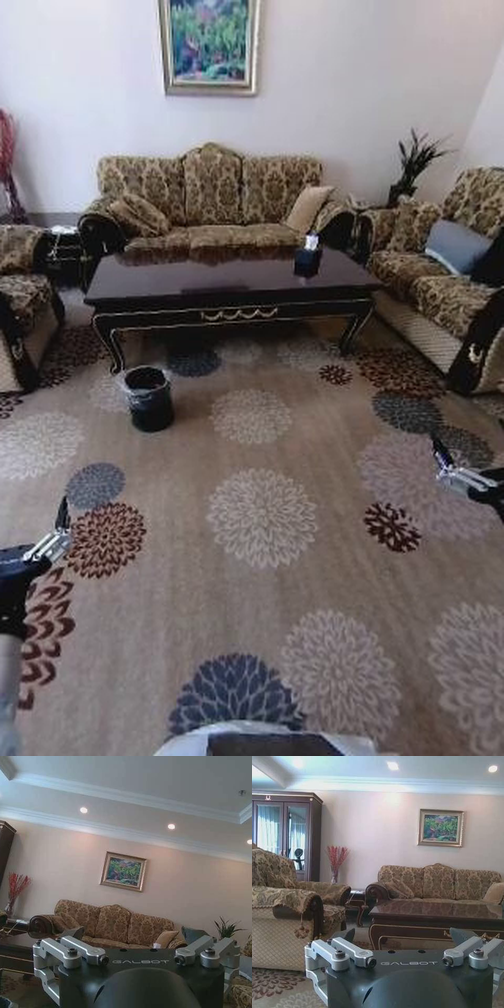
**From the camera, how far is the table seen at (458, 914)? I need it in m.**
It's about 1.69 m away.

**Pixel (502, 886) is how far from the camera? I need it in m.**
I'd estimate 2.89 m.

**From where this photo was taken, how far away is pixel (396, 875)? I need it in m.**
Close to 3.43 m.

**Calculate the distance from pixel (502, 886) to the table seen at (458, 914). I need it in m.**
The distance is about 1.66 m.

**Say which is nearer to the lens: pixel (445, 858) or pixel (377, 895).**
Pixel (377, 895).

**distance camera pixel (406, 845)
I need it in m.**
The camera is 3.69 m from pixel (406, 845).

